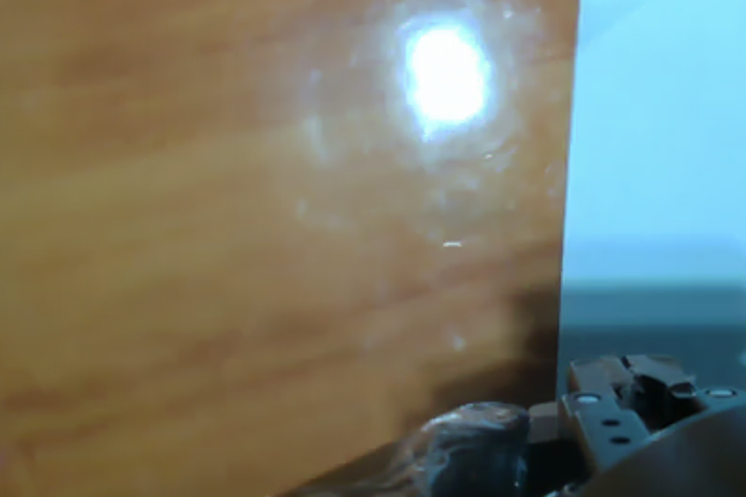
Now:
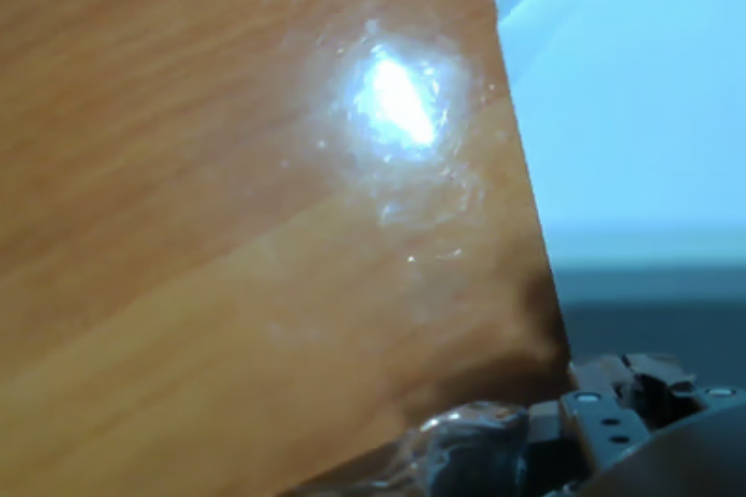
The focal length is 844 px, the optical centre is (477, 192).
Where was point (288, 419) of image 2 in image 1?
[290, 286]
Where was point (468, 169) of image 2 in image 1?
[514, 114]
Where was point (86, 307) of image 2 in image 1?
[142, 133]
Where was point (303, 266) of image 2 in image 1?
[343, 155]
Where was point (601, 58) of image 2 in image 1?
[666, 48]
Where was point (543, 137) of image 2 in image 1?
[592, 104]
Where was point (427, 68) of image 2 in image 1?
[507, 10]
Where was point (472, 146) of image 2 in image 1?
[525, 93]
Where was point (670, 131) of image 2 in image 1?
[709, 133]
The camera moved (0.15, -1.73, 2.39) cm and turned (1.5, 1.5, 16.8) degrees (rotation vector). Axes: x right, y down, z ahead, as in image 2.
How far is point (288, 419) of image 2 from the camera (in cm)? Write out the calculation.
In image 1: (290, 286)
Lens distortion: small
Corrected for the turn = (290, 286) rotated by (-1.5, -1.5, -16.8) degrees = (305, 363)
Disparity in y = 363 - 419 = -56 px
Pixels from centre = 363 - 192 = 171 px
Depth = (focal length * move down - pixels from centre * move ahead) / disparity = (844 * (-1.73) - 171 * 2.39) / (-56) = (-1460.12 - 408.69) / (-56) = -1868.81 / (-56) = 33.4 cm
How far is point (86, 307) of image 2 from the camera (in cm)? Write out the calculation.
In image 1: (142, 133)
Lens distortion: small
Corrected for the turn = (142, 133) rotated by (-1.5, -1.5, -16.8) degrees = (117, 258)
Disparity in y = 258 - 307 = -49 px
Pixels from centre = 258 - 192 = 66 px
Depth = (focal length * move down - pixels from centre * move ahead) / disparity = (844 * (-1.73) - 66 * 2.39) / (-49) = (-1460.12 - 157.74) / (-49) = -1617.86 / (-49) = 33.0 cm
